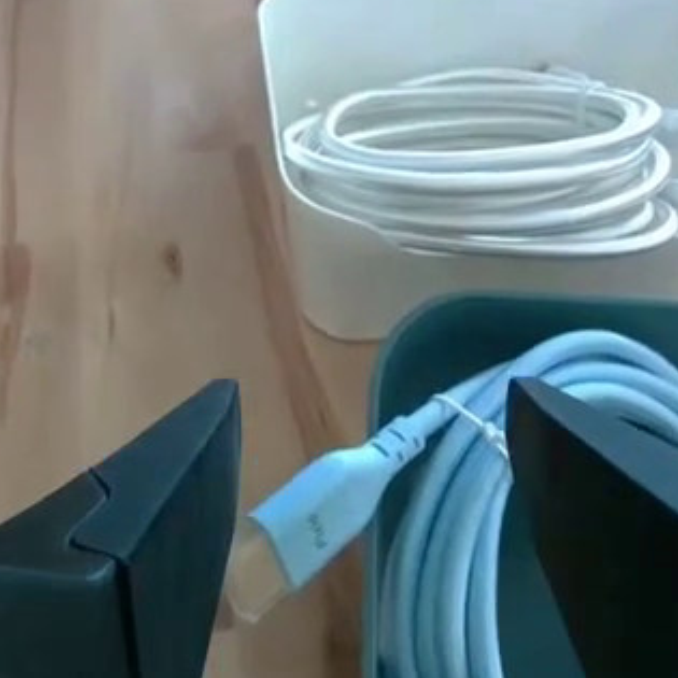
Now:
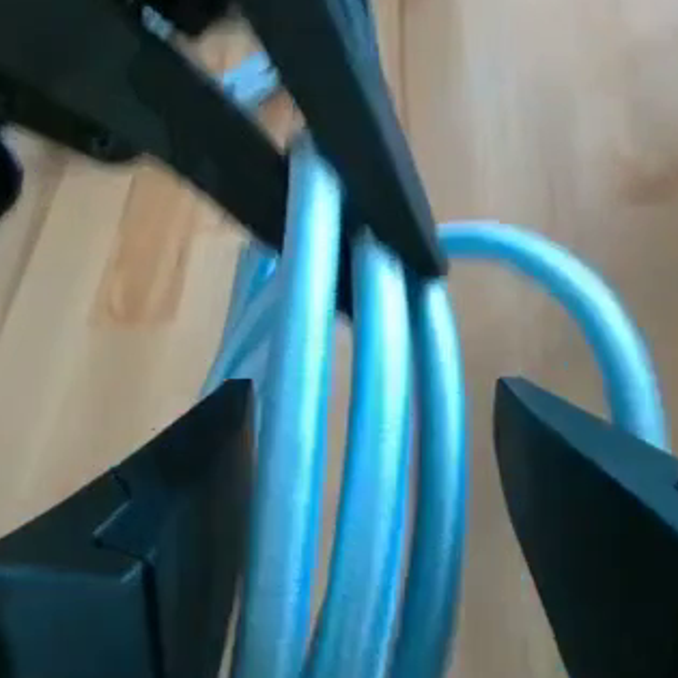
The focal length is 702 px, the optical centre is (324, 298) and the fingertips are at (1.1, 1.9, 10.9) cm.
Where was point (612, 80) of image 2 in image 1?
[184, 63]
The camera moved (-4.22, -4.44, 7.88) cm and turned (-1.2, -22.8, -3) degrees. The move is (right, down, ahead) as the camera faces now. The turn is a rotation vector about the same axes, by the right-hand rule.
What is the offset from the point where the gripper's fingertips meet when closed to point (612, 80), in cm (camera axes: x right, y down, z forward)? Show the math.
Same point in image 1: (184, 63)
Lens distortion: small
Without the rotation = (184, 63) rotated by (1.2, 22.8, 3) degrees = (480, 46)
Parallax in x = 480 - 612 = -132 px
Pixels from centre = 480 - 324 = 156 px
Depth = (focal length * move right - pixels from centre * move ahead) / parallax = (702 * (-4.22) - 156 * 7.88) / (-132) = (-2962.44 - 1229.28) / (-132) = -4191.72 / (-132) = 31.8 cm
Right of the camera = (x - centre x) * depth / focal length = (612 - 324) * 31.8 / 702 = 13.0 cm
Down from the camera = (y - centre y) * depth / focal length = (80 - 298) * 31.8 / 702 = -9.9 cm
From the fingertips = (right, down, depth) - fingertips = (13.0, -9.9, 31.8) - (1.1, 1.9, 10.9) = (11.9, -11.8, 20.9) cm
Between the fingers? no
